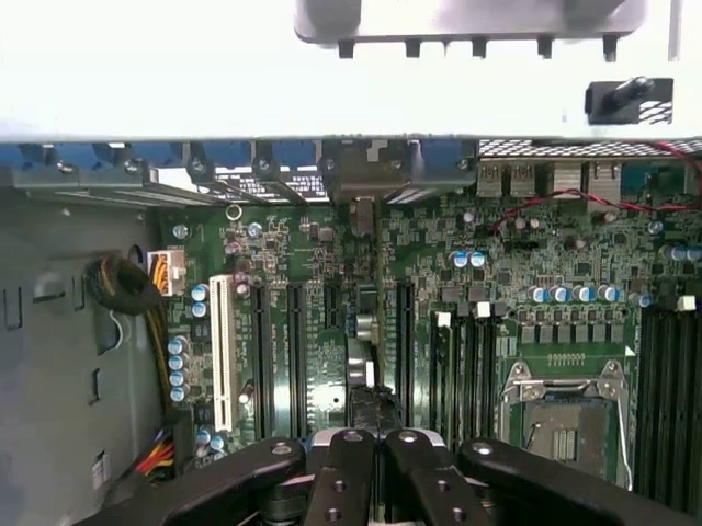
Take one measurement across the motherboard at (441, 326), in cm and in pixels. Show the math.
Physical size ≈ 27.4 cm
Endpoints: (169, 328), (643, 325)
Size in the image = √((643 - 169)² + (328 - 325)²) = 474 px
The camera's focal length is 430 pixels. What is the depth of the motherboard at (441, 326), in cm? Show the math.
Depth = focal length · physical size / size in the image = 430 · 27.4 / 474 = 24.9 cm
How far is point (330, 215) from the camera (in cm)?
24.2
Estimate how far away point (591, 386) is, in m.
0.250
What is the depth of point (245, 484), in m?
0.089
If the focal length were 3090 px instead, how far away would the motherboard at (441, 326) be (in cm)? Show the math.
Depth = focal length · physical size / size in the image = 3090 · 27.4 / 474 = 178.6 cm
